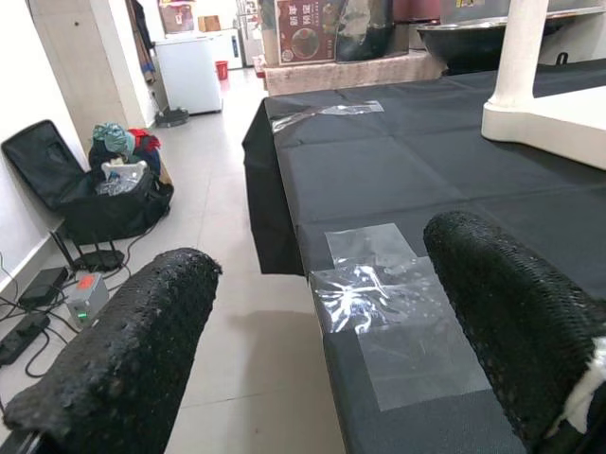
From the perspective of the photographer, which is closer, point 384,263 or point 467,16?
point 384,263

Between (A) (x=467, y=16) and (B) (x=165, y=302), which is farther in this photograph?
(A) (x=467, y=16)

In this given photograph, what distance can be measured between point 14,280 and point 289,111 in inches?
55.06

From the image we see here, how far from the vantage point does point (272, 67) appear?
1.251 m

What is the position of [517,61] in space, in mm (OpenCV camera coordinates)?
(230, -188, 431)

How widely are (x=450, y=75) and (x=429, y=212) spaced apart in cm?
92.5

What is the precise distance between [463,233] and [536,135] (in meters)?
0.410

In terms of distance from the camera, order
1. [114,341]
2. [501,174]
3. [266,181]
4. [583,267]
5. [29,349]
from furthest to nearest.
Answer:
[29,349]
[266,181]
[501,174]
[583,267]
[114,341]

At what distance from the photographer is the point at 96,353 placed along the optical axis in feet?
0.199

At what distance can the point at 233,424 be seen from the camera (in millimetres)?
944

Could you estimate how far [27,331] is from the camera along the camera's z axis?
125.5cm

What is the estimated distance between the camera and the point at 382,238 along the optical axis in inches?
11.29

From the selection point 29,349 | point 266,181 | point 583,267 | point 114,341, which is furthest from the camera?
point 29,349

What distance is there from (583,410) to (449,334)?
0.489ft

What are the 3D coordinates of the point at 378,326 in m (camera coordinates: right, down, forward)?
(0.037, 0.053, 0.211)

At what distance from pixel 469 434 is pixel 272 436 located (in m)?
0.871

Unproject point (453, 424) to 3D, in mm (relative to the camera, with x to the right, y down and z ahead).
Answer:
(58, 80, 159)

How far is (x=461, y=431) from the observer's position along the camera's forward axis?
0.156 metres

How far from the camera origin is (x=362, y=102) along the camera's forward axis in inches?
25.99

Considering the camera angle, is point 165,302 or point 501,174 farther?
point 501,174

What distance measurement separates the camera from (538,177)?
362 mm

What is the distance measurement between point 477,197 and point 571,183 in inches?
3.51

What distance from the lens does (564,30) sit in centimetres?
96.1
